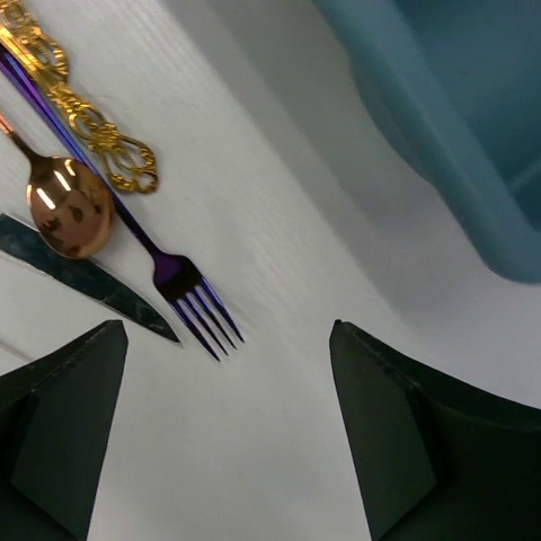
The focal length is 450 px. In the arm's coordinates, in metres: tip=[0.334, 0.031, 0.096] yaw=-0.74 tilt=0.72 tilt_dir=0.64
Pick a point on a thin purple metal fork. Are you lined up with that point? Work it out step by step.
Thin purple metal fork: pixel (171, 271)
Spot straight below the gripper: (199, 283)
Error right in the picture ≈ -0.014 m
Error up in the picture ≈ 0.008 m
Picture right, in the arm's axes = (cos(yaw), sin(yaw)) = (cos(-0.74), sin(-0.74)) = (0.738, -0.674)
Picture up, in the arm's axes = (-sin(yaw), cos(yaw)) = (0.674, 0.738)
Move = error right × picture right + error up × picture up = -0.014 × (0.738, -0.674) + 0.008 × (0.674, 0.738) = (-0.005, 0.015) m
New position = tip + move = (0.334, 0.031) + (-0.005, 0.015) = (0.329, 0.046) m
Length of the move = √((-0.005)² + 0.015²) = 0.016 m
Lined up (within 0.02 m)? 0.016 < 0.02, so yes
